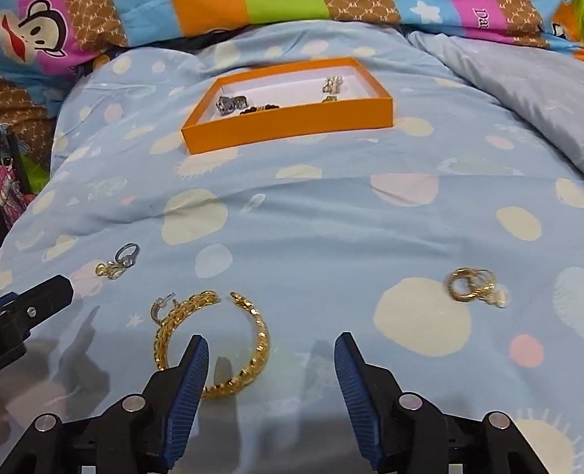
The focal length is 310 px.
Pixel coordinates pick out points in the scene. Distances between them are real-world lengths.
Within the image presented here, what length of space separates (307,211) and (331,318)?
0.077 meters

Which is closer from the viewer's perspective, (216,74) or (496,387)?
(496,387)

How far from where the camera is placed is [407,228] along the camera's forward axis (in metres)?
0.175

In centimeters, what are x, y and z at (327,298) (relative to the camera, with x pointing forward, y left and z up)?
(15.2, -1.8, -3.0)

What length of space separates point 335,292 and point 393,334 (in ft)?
0.120

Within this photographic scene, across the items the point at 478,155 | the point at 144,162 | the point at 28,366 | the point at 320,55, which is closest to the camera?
the point at 28,366

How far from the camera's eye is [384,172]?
0.221m

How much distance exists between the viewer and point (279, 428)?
10.9 centimetres

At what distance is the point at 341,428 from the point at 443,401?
0.044 m

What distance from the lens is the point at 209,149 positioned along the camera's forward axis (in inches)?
11.74

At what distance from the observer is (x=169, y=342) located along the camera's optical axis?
146 mm

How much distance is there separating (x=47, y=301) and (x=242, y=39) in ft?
1.817

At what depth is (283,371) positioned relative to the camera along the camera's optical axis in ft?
0.417

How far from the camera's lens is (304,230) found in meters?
0.187

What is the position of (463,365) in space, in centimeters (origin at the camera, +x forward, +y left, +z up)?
(11.4, -7.6, -5.4)

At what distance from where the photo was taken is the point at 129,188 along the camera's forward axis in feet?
0.920

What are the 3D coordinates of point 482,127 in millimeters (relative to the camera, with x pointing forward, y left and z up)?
(264, -195, 116)

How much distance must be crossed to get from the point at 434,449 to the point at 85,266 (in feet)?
0.817

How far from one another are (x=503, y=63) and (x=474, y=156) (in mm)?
290

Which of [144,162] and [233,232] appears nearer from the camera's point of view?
[233,232]

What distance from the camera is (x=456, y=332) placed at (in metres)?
0.125

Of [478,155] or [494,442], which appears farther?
[478,155]

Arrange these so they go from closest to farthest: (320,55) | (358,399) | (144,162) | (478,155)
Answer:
(358,399) → (478,155) → (144,162) → (320,55)
